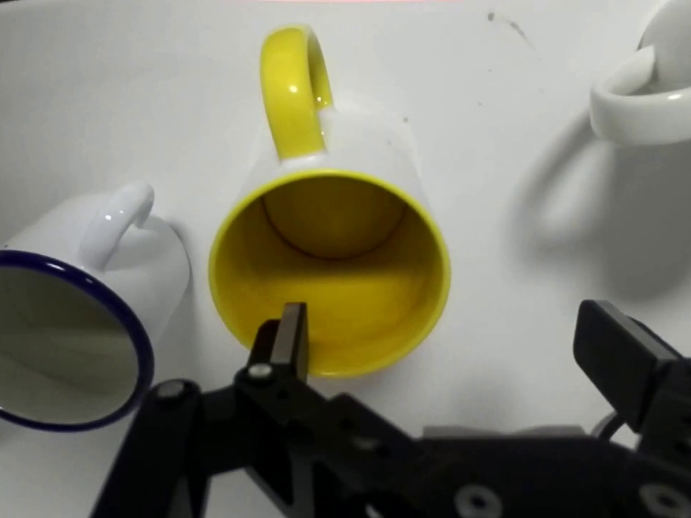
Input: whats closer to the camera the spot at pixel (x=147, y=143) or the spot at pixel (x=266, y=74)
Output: the spot at pixel (x=266, y=74)
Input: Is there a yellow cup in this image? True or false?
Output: true
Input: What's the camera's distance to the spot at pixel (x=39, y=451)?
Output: approx. 34.6cm
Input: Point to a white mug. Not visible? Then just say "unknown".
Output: (x=52, y=317)
